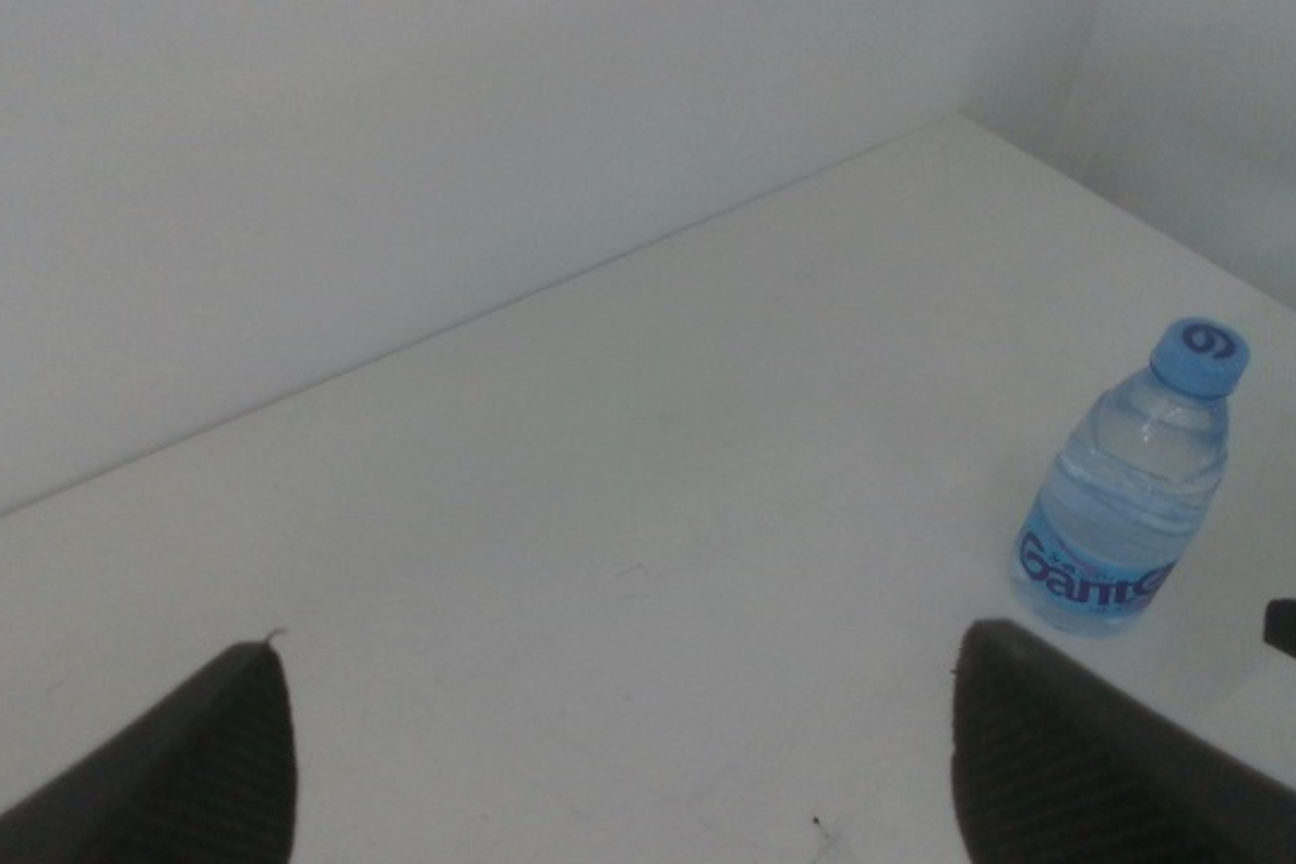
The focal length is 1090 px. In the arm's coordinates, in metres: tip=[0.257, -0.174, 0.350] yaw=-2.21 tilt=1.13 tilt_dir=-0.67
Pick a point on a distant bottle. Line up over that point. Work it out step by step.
Distant bottle: at (1138, 488)
Going straight down, the gripper lands: below the image
Offset right in the image: about 0.228 m
Offset up in the image: about 0.223 m
Image right, in the arm's axes = (cos(yaw), sin(yaw)) = (cos(-2.21), sin(-2.21)) = (-0.597, -0.803)
Image up, in the arm's axes = (-sin(yaw), cos(yaw)) = (0.803, -0.597)
Move = offset right * image right + offset up * image up = 0.228 * (-0.597, -0.803) + 0.223 * (0.803, -0.597) = (0.043, -0.316) m
Goal = tip + move = (0.257, -0.174) + (0.043, -0.316) = (0.300, -0.490) m
Length of the move = sqrt(0.043^2 + (-0.316)^2) = 0.319 m
Already lined up (within 0.02 m)? 0.319 >= 0.02, so no
